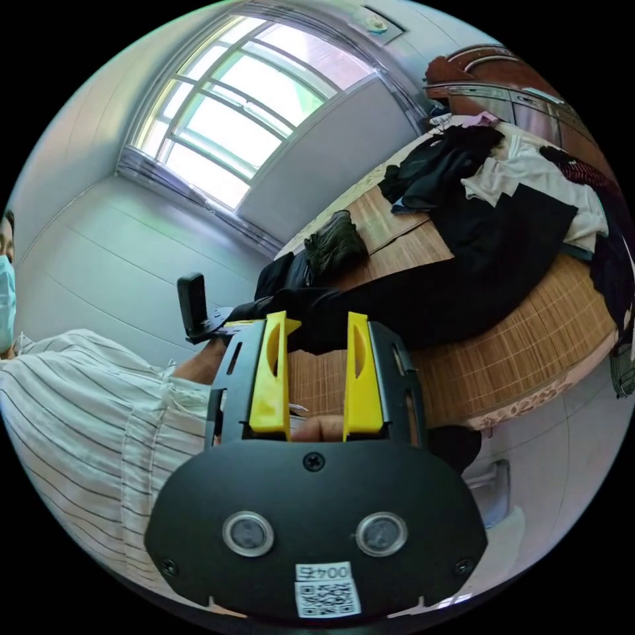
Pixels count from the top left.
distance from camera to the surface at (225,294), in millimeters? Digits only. 2437
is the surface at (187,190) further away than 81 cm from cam Yes
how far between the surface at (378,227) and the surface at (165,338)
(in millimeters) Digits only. 2311
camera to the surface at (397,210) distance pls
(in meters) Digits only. 0.930
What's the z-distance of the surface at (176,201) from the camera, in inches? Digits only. 80.8
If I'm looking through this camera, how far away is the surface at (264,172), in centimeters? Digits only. 200.2
